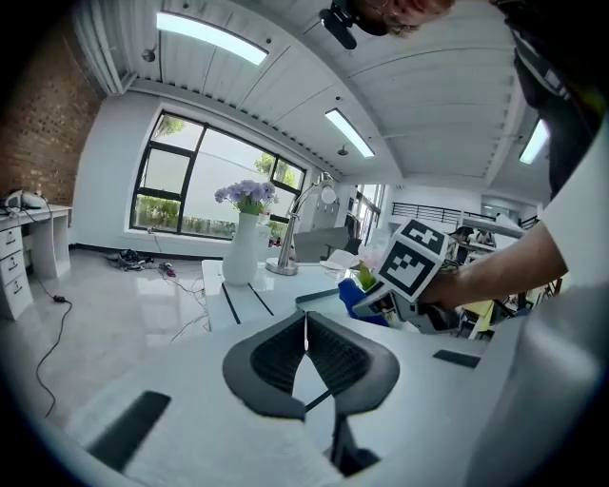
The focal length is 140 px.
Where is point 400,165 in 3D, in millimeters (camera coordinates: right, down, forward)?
(2096, -1735, 2594)

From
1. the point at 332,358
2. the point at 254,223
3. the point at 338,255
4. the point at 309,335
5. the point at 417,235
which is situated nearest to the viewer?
the point at 332,358

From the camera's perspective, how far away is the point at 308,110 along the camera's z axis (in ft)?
6.194

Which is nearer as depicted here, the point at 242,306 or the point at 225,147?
the point at 242,306

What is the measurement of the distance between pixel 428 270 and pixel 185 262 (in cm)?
310.5

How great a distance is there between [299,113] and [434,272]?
9.760 feet

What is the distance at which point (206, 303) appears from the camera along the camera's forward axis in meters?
0.260

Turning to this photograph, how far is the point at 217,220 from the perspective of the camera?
2.722 metres

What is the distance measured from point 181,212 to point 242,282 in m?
2.885

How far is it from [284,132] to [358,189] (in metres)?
3.232

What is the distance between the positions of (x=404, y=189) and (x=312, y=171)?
4.268 metres

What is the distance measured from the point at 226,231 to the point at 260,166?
1.668 metres

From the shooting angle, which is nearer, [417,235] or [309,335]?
[309,335]

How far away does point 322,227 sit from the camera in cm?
367.2

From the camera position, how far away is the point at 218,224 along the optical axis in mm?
2750

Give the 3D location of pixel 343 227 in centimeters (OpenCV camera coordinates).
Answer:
(108.3, -45.0, 398.4)

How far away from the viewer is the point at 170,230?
2134mm

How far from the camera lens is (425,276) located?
0.417 feet

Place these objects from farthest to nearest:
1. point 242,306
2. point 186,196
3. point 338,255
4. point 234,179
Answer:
point 234,179 > point 186,196 > point 338,255 > point 242,306

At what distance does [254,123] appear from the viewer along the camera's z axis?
226.2 cm

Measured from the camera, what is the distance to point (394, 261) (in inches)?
6.02

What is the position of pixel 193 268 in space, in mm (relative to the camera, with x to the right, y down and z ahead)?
(-1891, 428, 2075)

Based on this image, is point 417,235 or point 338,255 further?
point 338,255
